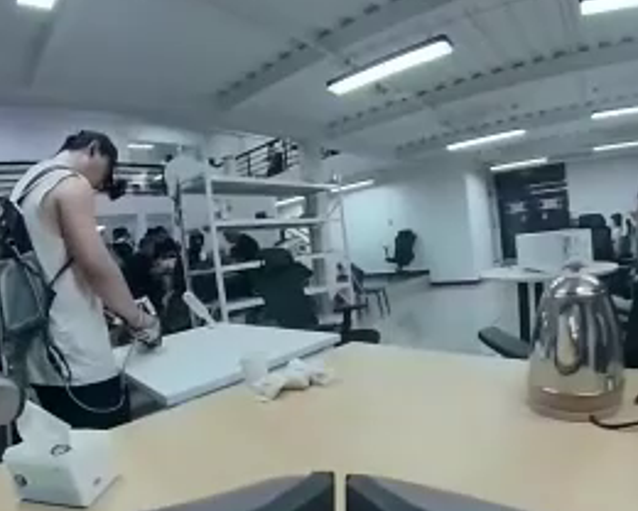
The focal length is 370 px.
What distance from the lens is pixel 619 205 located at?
4.182 m

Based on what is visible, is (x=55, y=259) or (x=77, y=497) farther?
(x=55, y=259)

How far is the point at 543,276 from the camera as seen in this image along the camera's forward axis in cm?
204.3

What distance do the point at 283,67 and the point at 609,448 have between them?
11.698 feet

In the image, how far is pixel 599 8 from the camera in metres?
1.845

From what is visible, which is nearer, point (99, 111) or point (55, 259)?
point (55, 259)

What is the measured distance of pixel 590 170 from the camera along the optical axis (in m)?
4.389

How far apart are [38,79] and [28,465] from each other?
138.45 inches

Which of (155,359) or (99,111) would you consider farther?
(99,111)

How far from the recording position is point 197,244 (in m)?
3.754

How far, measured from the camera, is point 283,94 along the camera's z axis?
396.3 cm

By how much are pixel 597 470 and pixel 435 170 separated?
518.5cm

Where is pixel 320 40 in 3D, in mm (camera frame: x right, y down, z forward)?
(-9, -1807, 2929)

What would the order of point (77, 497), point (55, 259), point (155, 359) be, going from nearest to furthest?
point (77, 497) → point (55, 259) → point (155, 359)

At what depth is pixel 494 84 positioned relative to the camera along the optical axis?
12.146ft

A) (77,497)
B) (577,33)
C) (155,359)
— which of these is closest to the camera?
(77,497)

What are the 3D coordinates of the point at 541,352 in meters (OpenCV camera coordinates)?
(0.341, 0.145, 0.498)

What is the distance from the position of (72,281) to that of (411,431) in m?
1.030

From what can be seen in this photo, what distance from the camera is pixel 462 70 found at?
3645 mm

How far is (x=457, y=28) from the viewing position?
2822 millimetres

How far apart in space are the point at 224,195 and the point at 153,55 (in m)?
1.539

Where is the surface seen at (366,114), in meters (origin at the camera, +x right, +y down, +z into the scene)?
(0.606, -1.854, 4.710)

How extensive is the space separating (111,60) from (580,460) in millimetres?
3657
